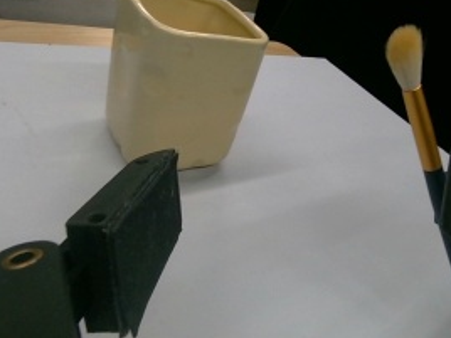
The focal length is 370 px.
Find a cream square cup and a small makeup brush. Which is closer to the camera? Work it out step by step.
Cream square cup: at (189, 44), depth ≈ 20.1 cm
Small makeup brush: at (404, 46), depth ≈ 11.8 cm
Compare the depths: 11.8 < 20.1
Closer to the camera: small makeup brush
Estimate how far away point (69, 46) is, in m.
0.362
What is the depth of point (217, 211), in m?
0.254
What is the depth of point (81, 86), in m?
0.315
